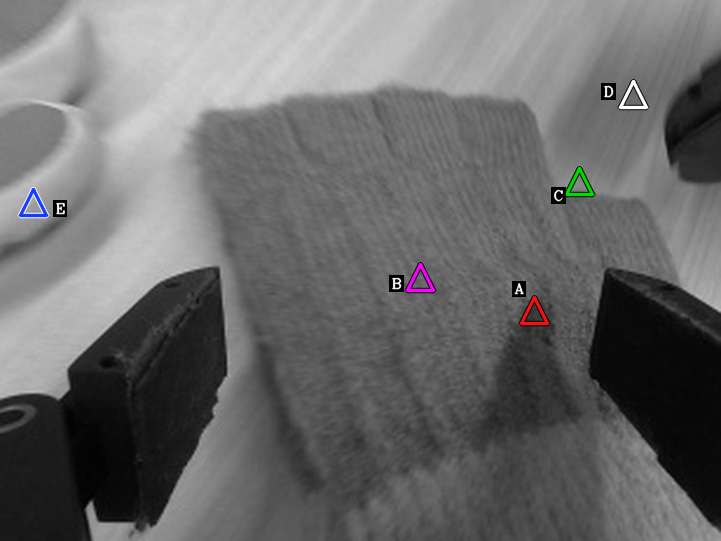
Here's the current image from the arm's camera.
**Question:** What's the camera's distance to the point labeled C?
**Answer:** The point labeled C sits about 6.5 inches away.

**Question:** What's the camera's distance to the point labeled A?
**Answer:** About 3.9 inches.

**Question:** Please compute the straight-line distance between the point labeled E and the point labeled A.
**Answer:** Roughly 4.2 inches in a straight line.

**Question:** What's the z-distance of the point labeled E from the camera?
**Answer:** Maybe 4.2 inches.

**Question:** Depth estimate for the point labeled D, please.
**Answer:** It's roughly 7.4 inches from the lens.

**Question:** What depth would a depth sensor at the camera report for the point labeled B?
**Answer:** Around 4.5 inches.

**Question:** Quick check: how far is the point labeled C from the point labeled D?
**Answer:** The distance is about 2.1 inches.

